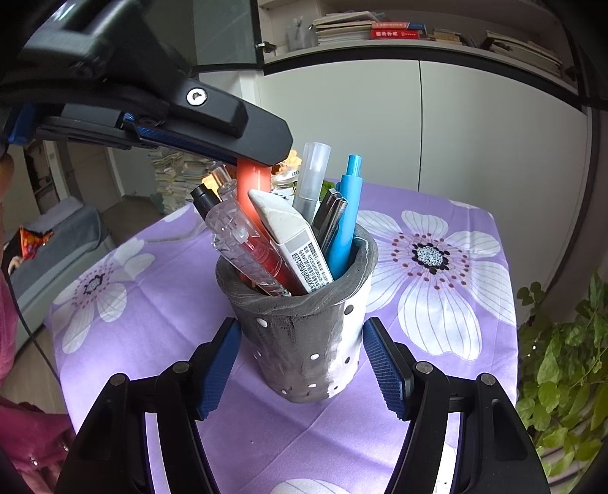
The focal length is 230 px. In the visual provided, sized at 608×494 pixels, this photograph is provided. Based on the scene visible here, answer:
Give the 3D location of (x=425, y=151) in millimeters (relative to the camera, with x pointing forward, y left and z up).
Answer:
(506, -325, 287)

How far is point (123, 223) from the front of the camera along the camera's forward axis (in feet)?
6.61

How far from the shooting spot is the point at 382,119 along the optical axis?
1.701 feet

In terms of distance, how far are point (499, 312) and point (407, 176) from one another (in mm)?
514

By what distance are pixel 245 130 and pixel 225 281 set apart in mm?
59

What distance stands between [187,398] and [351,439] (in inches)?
4.11

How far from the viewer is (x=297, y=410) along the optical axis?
0.13 meters

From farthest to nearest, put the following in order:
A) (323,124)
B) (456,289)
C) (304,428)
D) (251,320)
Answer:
(323,124) > (456,289) > (304,428) > (251,320)

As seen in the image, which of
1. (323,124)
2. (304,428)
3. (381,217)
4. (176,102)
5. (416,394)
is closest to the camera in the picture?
(176,102)

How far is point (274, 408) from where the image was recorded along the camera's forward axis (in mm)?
131

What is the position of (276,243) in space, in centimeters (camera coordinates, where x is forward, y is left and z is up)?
(7.1, 0.8, 0.5)

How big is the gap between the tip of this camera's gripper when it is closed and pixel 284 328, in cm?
4.8

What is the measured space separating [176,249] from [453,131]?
2.146 feet

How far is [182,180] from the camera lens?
1229mm

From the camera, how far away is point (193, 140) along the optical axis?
55 millimetres

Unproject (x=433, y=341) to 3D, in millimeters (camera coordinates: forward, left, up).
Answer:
(158, -105, -65)

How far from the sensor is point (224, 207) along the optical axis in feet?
0.23

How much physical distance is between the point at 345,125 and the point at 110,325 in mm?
692

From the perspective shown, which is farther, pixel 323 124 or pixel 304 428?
pixel 323 124

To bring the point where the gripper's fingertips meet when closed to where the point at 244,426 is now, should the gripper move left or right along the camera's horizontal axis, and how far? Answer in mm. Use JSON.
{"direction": "left", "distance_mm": 38}

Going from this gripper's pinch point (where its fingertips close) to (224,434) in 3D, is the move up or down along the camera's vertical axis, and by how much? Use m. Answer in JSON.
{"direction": "down", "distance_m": 0.077}

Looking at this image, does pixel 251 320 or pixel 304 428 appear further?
pixel 304 428

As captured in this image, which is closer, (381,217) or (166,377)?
(166,377)

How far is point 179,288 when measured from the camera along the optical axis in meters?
0.24

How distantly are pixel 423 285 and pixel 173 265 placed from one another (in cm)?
29.8

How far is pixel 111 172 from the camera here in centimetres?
255.3

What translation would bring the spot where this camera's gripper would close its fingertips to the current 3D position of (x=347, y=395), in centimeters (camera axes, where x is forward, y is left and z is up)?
(0.6, -2.9, -5.3)
